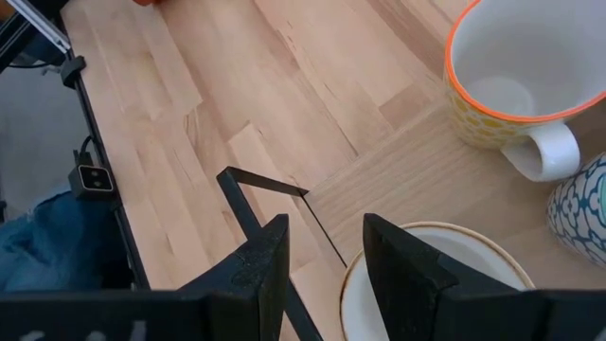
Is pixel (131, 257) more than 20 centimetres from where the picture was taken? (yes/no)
Yes

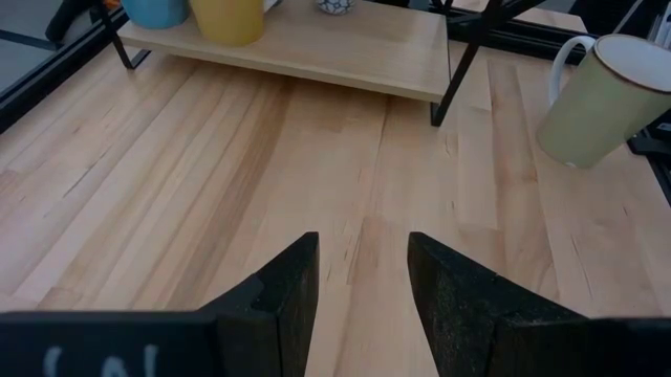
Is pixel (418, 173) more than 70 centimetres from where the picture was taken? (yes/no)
No

